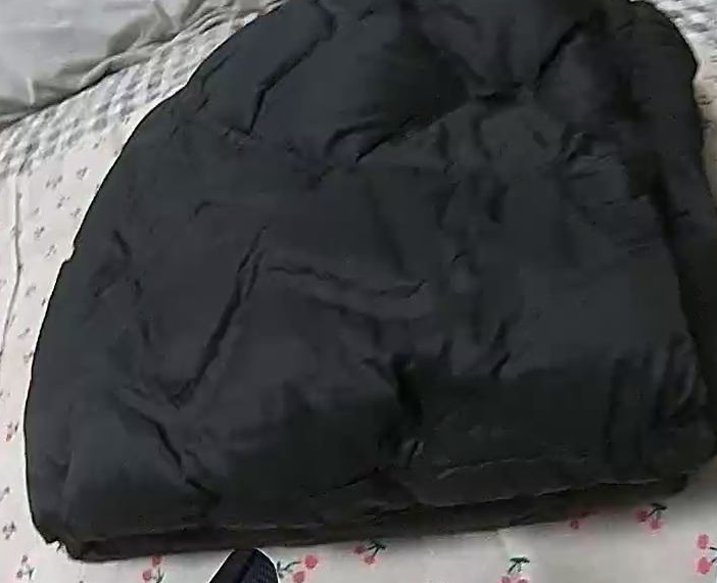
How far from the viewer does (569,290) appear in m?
0.17

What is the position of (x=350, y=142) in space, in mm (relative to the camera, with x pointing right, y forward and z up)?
(-5, 244, 59)

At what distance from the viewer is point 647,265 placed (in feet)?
0.56

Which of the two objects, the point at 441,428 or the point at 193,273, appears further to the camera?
the point at 193,273

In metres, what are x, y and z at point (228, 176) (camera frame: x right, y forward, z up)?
(-0.058, 0.267, 0.050)

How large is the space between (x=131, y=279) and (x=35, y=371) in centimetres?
8.9

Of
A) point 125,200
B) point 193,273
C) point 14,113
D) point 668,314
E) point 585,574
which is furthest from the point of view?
point 14,113

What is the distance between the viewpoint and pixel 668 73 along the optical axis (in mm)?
245

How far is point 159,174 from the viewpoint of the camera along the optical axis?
1.015ft

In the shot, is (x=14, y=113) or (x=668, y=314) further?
(x=14, y=113)

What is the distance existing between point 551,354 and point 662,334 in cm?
3.2

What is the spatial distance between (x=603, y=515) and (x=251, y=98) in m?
0.24

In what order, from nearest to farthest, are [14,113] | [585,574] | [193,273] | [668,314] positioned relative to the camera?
1. [668,314]
2. [585,574]
3. [193,273]
4. [14,113]

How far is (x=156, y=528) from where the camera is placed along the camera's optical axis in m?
0.24

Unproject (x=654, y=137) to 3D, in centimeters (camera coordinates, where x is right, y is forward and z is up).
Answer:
(10.8, 21.4, 6.1)

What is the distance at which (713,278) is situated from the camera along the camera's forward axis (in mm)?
177

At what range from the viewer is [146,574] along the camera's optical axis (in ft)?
0.81

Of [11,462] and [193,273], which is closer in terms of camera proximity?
[193,273]

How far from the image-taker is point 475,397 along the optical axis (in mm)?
171

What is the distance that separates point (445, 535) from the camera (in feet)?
0.72

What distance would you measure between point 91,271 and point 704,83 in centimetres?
38.1

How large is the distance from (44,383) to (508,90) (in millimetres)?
257

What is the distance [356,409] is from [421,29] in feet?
0.58
